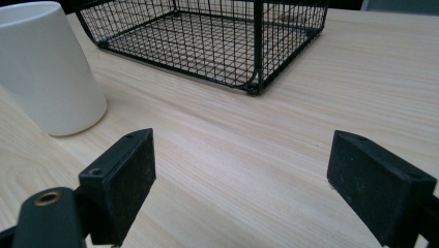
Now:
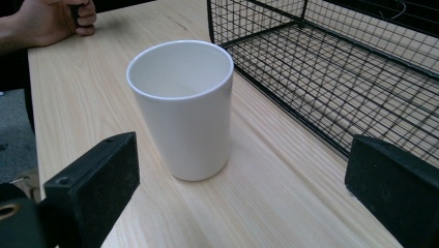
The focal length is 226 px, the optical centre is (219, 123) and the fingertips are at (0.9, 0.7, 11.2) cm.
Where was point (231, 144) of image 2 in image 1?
[110, 101]
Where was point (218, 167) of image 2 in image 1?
[97, 117]
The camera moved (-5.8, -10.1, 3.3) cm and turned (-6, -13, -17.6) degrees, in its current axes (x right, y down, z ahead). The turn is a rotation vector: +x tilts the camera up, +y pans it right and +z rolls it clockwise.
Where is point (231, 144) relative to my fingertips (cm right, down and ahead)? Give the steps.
Same point in image 1: (110, 101)
Lens distortion: small
Corrected for the turn = (110, 101) rotated by (6, 13, 17.6) degrees = (180, 57)
Shift in y = 57 - 144 = -87 px
Pixels from centre = 57 - 123 = -66 px
Depth = (focal length * move down - pixels from centre * move ahead) / shift = (226 * (-10.1) - (-66) * 3.3) / (-87) = (-2282.6 - (-217.8)) / (-87) = -2064.8 / (-87) = 23.7 cm
Right of the camera = (x - centre x) * depth / focal length = (231 - 219) * 23.7 / 226 = 1.3 cm
Down from the camera = (y - centre y) * depth / focal length = (144 - 123) * 23.7 / 226 = 2.2 cm
From the fingertips = (right, down, depth) - fingertips = (1.3, 2.2, 23.7) - (0.9, 0.7, 11.2) = (0.4, 1.5, 12.5) cm
If I closed now, would that point be between the fingertips? no
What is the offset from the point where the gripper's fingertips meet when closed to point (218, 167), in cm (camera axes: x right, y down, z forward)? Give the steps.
Same point in image 1: (97, 117)
Lens distortion: small
Corrected for the turn = (97, 117) rotated by (6, 13, 17.6) degrees = (165, 68)
Shift in y = 68 - 167 = -99 px
Pixels from centre = 68 - 123 = -55 px
Depth = (focal length * move down - pixels from centre * move ahead) / shift = (226 * (-10.1) - (-55) * 3.3) / (-99) = (-2282.6 - (-181.5)) / (-99) = -2101.1 / (-99) = 21.2 cm
Right of the camera = (x - centre x) * depth / focal length = (218 - 219) * 21.2 / 226 = -0.1 cm
Down from the camera = (y - centre y) * depth / focal length = (167 - 123) * 21.2 / 226 = 4.1 cm
From the fingertips = (right, down, depth) - fingertips = (-0.1, 4.1, 21.2) - (0.9, 0.7, 11.2) = (-1.0, 3.4, 10.0) cm
If I closed now, would that point be between the fingertips? no
